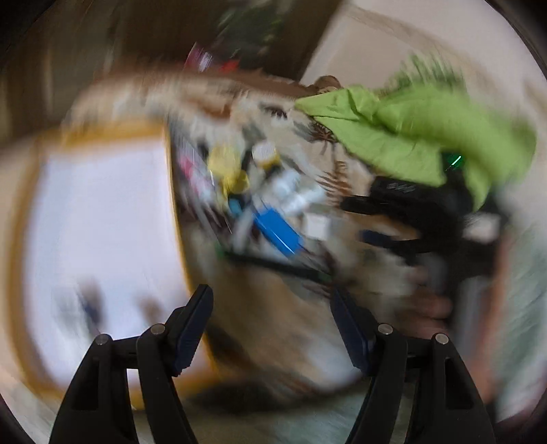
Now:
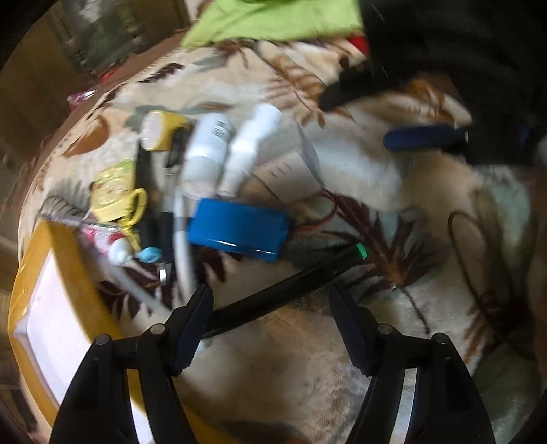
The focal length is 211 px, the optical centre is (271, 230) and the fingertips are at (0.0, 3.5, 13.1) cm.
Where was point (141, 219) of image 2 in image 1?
[236, 193]
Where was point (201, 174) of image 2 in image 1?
[277, 195]
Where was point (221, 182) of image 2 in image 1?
[283, 206]
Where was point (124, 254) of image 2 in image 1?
[208, 198]
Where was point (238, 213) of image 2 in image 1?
[285, 227]
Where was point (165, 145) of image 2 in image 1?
[265, 167]
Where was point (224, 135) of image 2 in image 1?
[295, 185]
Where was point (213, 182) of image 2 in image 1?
[281, 203]
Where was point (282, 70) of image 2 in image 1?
[337, 172]
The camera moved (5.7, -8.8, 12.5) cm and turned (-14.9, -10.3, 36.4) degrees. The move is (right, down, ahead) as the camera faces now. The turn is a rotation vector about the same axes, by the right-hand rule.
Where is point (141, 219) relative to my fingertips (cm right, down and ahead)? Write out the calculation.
Same point in image 1: (236, 193)
Lens distortion: too large to triangulate
Depth by eye ~ 13.9 cm
Right of the camera ~ -9.9 cm
Down from the camera ~ -0.8 cm
Offset = (right, down, depth) - fingertips = (-9.9, -0.8, 13.9) - (0.0, 3.5, 13.1) = (-9.9, -4.3, 0.8) cm
Between the fingers? no
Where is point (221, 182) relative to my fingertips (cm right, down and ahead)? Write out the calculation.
Same point in image 1: (283, 206)
Lens distortion: small
With the camera's turn undone = (283, 206) rotated by (14.9, 10.3, -36.4) degrees = (285, 135)
Parallax in x = 285 - 221 = 64 px
Pixels from centre = 285 - 271 = 14 px
Depth = (focal length * move right - pixels from centre * move ahead) / parallax = (211 * 5.7 - 14 * 12.5) / 64 = (1202.7 - 175) / 64 = 1027.7 / 64 = 16.1 cm
Right of the camera ~ -3.9 cm
Down from the camera ~ -3.8 cm
Offset = (right, down, depth) - fingertips = (-3.9, -3.8, 16.1) - (0.0, 3.5, 13.1) = (-3.9, -7.3, 3.0) cm
Between the fingers? no
